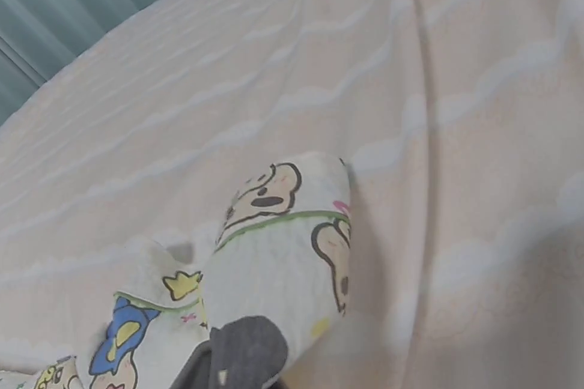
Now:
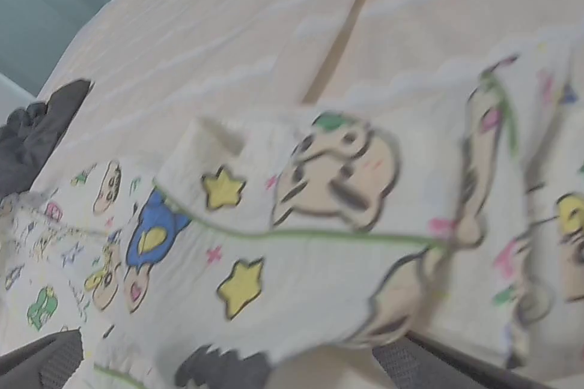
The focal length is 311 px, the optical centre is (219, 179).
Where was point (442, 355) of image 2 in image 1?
on the gripper
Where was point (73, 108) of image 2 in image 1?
out of view
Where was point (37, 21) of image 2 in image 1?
out of view
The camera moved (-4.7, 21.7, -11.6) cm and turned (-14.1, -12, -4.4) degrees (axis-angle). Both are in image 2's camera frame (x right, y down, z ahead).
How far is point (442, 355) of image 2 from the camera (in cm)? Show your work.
Same point in image 1: it moves with the camera, so can't triangulate
Depth by eye ≈ 6.3 cm
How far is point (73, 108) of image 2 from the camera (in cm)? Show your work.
Same point in image 1: out of view, so can't triangulate
Depth by eye ≈ 56.7 cm
